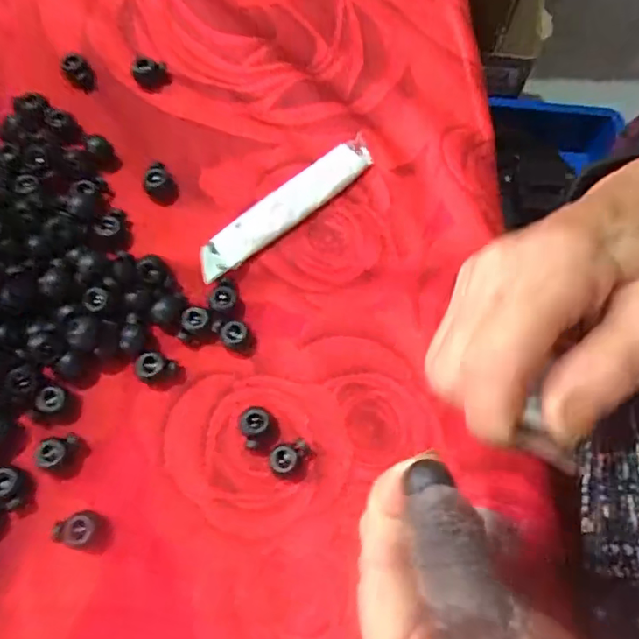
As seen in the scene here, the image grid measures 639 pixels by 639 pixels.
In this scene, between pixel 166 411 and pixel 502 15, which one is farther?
pixel 502 15

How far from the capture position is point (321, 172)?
0.931 feet

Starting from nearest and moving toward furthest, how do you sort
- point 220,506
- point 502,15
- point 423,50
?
point 220,506 < point 423,50 < point 502,15

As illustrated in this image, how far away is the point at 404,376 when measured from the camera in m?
0.26

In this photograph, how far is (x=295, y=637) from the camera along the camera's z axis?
0.728 feet

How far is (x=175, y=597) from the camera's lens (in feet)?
0.74

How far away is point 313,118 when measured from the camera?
0.30 metres

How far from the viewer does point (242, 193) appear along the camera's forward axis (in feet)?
0.94

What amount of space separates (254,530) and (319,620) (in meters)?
0.04

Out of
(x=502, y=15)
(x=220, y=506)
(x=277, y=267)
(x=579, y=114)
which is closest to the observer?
(x=220, y=506)

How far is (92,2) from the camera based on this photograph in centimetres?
33.3

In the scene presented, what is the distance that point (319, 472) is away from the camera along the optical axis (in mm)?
246

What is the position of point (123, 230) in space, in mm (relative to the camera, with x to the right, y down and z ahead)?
(-99, -45, 270)

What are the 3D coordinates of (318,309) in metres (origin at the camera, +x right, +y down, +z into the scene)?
(-0.001, -0.005, 0.271)

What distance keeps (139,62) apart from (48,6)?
0.09 meters

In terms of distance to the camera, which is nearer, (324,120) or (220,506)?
(220,506)

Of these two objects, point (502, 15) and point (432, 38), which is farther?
point (502, 15)

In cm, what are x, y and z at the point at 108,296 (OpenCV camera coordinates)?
(-10.0, -1.1, 25.3)

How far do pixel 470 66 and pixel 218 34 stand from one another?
0.15m

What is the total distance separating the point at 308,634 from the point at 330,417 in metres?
0.09

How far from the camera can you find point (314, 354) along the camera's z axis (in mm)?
265

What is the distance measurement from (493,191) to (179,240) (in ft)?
0.55

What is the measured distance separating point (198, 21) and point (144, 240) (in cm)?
14.4
